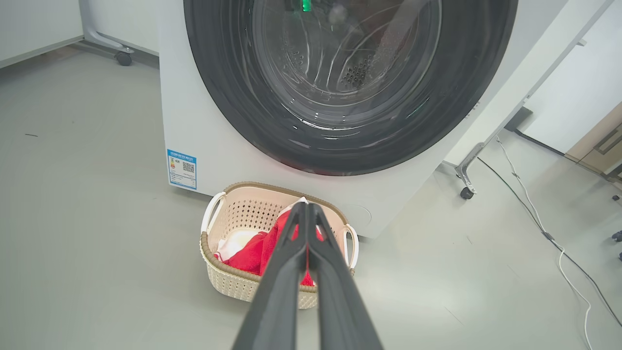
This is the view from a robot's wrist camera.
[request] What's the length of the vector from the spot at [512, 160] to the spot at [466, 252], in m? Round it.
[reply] 1.67
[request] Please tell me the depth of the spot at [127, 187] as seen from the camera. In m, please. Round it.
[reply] 0.58
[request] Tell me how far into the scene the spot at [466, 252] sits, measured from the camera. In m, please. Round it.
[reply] 0.85
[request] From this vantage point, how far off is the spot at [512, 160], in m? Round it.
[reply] 1.97
